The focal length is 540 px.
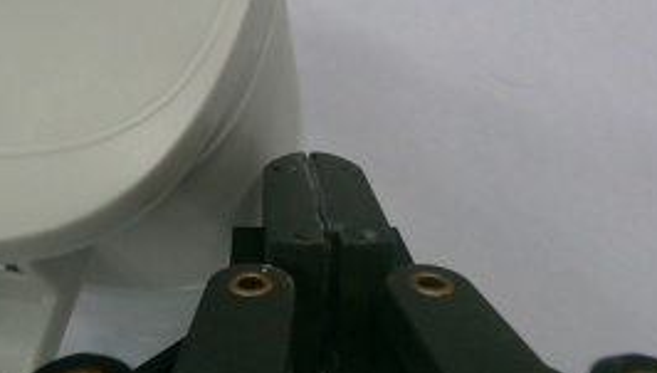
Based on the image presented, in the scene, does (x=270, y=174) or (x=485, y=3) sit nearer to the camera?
(x=270, y=174)

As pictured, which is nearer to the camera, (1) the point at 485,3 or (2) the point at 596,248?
(2) the point at 596,248

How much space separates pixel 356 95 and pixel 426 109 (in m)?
0.03

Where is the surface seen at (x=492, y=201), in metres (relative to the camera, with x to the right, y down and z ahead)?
(0.054, 0.005, 0.186)

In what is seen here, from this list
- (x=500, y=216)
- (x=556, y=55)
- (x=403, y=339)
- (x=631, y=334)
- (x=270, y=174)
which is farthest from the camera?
(x=556, y=55)

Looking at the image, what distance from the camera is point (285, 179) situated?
10.3cm

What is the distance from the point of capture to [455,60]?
220mm

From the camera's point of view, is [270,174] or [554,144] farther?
[554,144]

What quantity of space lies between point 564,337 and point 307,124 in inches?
4.35

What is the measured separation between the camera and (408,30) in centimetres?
23.1

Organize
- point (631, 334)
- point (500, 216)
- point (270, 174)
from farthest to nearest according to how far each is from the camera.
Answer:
point (500, 216), point (631, 334), point (270, 174)

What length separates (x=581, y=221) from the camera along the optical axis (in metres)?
0.18

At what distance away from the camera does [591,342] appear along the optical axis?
161 mm

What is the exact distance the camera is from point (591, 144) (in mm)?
195

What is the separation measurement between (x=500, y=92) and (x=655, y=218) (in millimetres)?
66

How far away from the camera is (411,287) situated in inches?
2.92

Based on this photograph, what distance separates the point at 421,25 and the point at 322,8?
1.77 inches

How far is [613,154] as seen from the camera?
0.19 meters

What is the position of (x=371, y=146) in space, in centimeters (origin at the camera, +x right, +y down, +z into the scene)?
(1.5, -1.5, 20.1)

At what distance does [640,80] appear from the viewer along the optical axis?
209mm

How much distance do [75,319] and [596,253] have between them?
168 millimetres

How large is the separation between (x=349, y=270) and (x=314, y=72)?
0.15 m

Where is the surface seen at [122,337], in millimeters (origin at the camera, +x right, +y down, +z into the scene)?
(-67, 49, 169)
